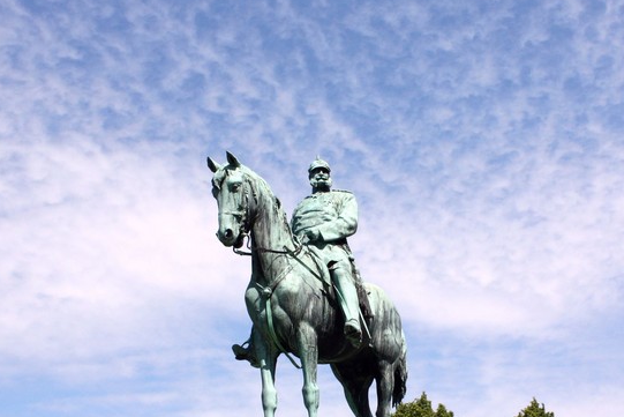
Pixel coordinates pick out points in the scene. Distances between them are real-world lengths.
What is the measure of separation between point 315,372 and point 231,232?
5.80 feet

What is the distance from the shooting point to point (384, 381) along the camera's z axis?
40.1ft

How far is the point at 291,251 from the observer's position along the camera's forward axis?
10.7 meters

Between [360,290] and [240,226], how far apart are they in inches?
80.8

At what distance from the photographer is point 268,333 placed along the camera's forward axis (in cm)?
1057

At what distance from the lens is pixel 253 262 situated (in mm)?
10711

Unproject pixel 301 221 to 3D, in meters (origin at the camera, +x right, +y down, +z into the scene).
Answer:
(-0.13, 0.16, 11.98)

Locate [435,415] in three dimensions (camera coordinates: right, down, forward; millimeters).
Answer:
(4551, 7610, 35126)

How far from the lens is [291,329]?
10.5 metres

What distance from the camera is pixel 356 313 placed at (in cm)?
1098

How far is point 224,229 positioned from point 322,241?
6.07 feet

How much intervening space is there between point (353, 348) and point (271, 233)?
1.82 meters

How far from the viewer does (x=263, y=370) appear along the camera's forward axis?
10549 mm

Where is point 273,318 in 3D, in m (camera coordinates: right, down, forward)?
(-0.41, 1.20, 10.47)

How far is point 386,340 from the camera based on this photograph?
12198 millimetres

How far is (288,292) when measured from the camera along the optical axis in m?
10.5
